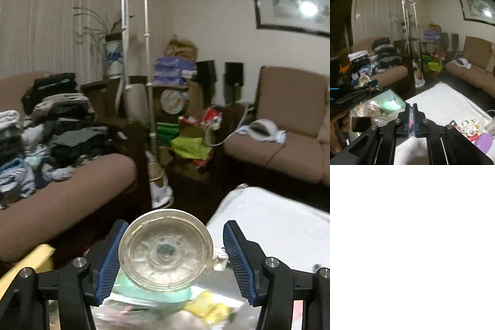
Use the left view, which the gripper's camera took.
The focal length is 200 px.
Give me the depth of the spot at pixel column 199, row 193. Use metres. Number only. 1.346
Okay, how far behind the spot at pixel column 102, row 209 does the spot at pixel column 119, row 98 sit? Use metres. Number only. 0.286
What's the distance from my viewpoint to the spot at pixel column 203, row 163? Use metres. Number only. 1.359
The spot at pixel column 81, row 174 and the spot at pixel column 265, row 182: which one is nearer to the camera? spot at pixel column 81, row 174
What distance is there between the spot at pixel column 203, row 163 and the spot at pixel column 81, row 174? Use metres. Number only. 0.870
Find the depth of the spot at pixel column 151, row 246. Use metres. Number only. 0.112
Please determine how far apart the spot at pixel column 119, row 98 and the spot at pixel column 265, row 182 are. Use metres. Number only. 0.965
Distance from the spot at pixel column 199, row 193 to the spot at pixel column 151, row 246? Use metres. Number only. 1.267
